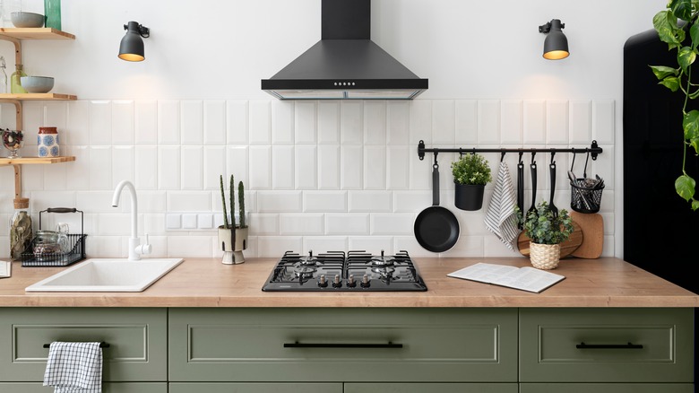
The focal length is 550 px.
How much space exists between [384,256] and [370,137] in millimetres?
576

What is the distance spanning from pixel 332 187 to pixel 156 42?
43.3 inches

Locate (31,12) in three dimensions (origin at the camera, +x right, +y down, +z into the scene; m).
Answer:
(-1.52, -0.88, 2.64)

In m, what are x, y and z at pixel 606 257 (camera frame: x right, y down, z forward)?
(1.26, 0.30, 2.70)

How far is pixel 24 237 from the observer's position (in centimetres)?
261

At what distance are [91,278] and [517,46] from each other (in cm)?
228

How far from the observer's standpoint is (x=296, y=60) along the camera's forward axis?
7.70ft

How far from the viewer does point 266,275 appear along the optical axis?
232 centimetres

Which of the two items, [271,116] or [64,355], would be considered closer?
[64,355]

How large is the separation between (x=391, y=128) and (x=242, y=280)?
102cm

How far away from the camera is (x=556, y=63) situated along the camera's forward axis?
8.71ft

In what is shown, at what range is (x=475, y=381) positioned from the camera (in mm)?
2010

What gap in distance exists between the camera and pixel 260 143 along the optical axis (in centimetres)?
268

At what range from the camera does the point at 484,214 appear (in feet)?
8.84

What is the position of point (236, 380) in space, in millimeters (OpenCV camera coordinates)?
(-413, 671, 2008)

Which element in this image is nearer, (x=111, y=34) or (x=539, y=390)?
(x=539, y=390)

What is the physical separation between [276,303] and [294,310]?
0.24ft

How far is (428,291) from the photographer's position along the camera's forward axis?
204 centimetres

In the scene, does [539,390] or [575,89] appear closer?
[539,390]

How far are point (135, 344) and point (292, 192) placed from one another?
3.32ft

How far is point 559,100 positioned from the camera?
2662mm
